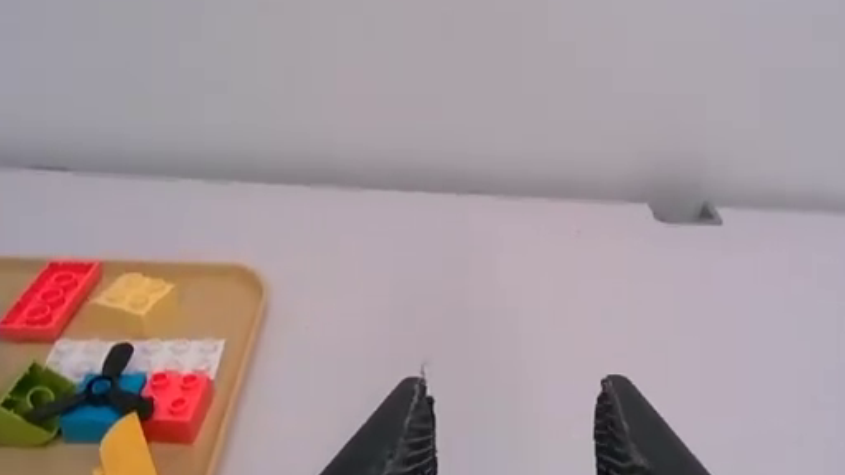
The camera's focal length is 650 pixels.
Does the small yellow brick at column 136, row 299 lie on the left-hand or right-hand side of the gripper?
To center on the small yellow brick at column 136, row 299, the arm must translate left.
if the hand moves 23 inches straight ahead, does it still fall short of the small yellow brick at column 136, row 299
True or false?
False
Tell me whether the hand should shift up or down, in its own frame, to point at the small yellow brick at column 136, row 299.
For pointing at the small yellow brick at column 136, row 299, the required vertical shift in the end effector's frame is down.
